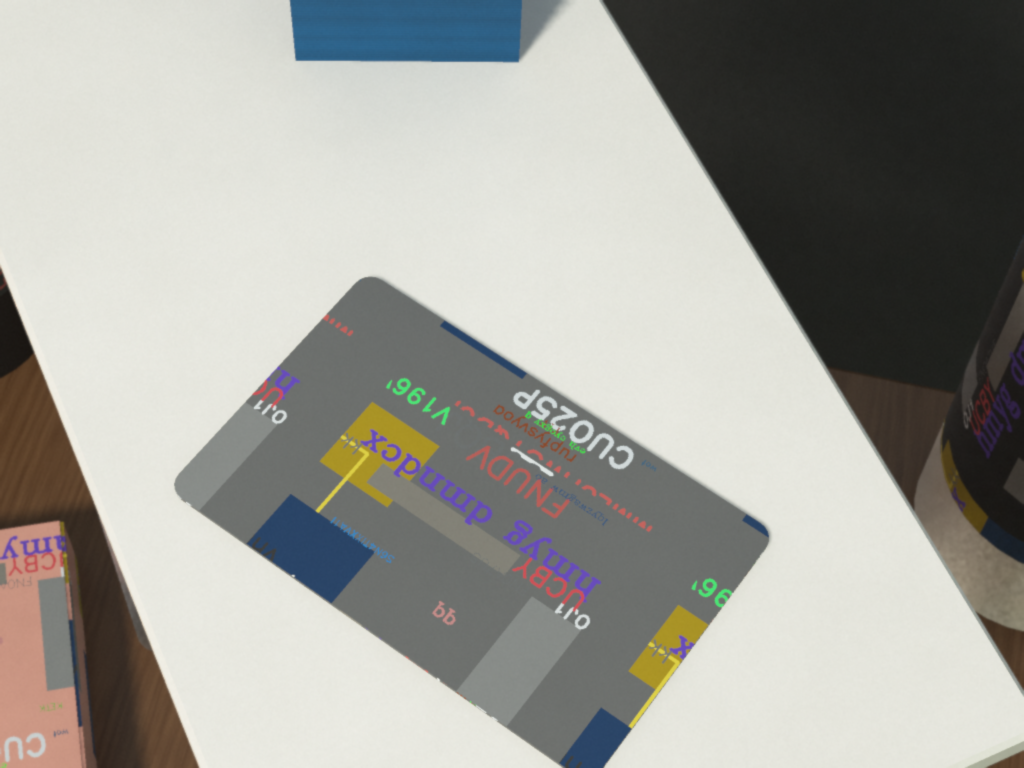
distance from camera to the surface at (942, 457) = 23.9 inches
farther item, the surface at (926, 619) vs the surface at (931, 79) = The surface at (931, 79)
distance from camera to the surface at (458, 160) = 15.0 inches
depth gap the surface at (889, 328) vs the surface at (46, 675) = 22.6 inches
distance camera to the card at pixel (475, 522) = 13.5 inches
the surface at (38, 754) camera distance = 22.4 inches
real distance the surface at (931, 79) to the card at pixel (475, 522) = 26.8 inches
